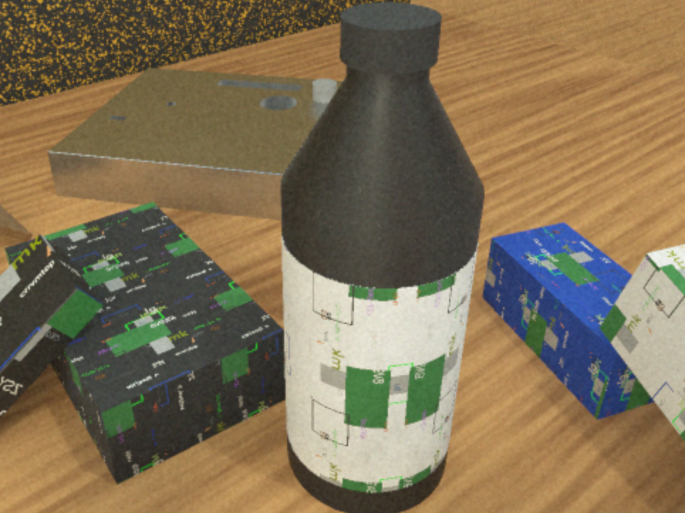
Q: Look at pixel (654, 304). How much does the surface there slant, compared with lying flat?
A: 90 degrees
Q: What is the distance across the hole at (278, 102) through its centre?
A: 2.9 centimetres
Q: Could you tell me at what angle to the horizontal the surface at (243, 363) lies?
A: 90 degrees
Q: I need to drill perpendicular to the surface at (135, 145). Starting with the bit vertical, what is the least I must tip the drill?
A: 0 degrees
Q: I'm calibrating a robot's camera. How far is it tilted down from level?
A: 34 degrees
